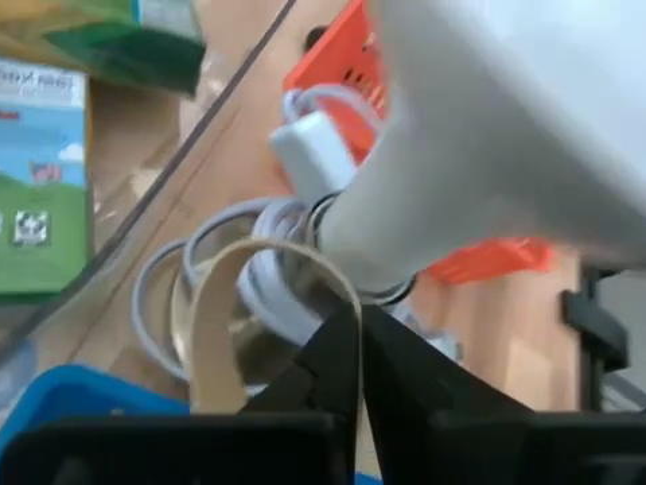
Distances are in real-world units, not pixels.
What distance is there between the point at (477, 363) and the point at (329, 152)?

152 millimetres.

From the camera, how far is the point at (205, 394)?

132 millimetres.

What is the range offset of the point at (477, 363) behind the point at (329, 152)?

80 millimetres.

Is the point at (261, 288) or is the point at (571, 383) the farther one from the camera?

The point at (571, 383).

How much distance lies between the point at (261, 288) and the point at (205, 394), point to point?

37 millimetres.

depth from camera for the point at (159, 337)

171 millimetres.

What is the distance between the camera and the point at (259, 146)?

246 millimetres.

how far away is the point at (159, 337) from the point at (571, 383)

240 millimetres.

